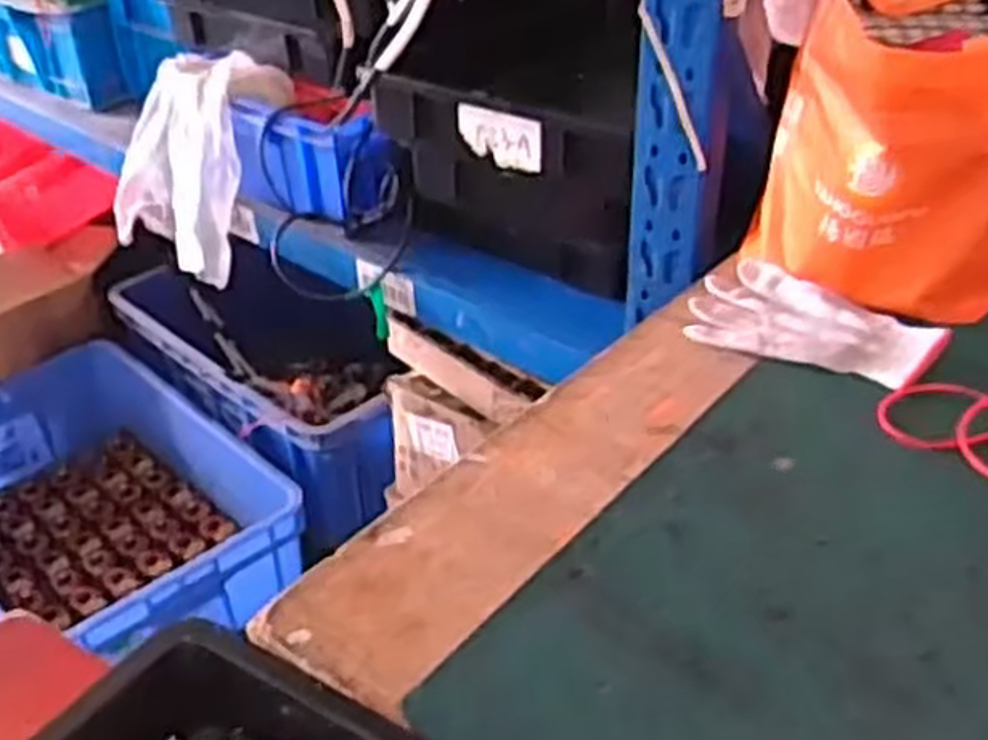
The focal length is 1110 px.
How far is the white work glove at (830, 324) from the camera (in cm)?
87.8
